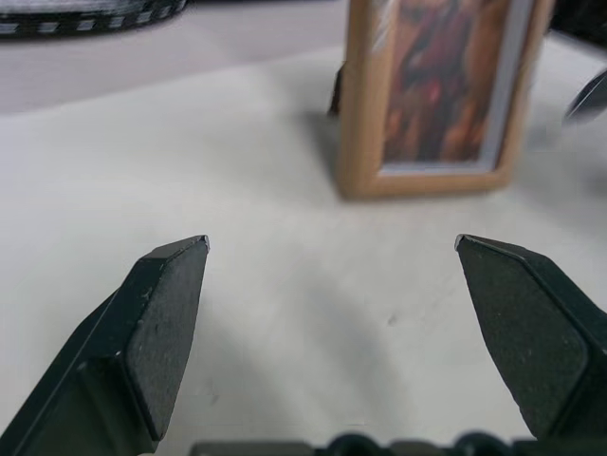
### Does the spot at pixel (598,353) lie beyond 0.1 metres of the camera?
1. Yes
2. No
2

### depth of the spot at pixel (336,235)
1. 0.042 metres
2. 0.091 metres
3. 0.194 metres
3

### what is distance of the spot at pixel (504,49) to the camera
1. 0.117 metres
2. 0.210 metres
2

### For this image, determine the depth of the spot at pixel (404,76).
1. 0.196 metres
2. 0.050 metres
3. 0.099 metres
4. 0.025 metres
1

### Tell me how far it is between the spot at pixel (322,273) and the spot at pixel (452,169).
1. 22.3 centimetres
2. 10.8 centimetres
2

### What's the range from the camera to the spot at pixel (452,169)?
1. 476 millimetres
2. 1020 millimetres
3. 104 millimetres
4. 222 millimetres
4

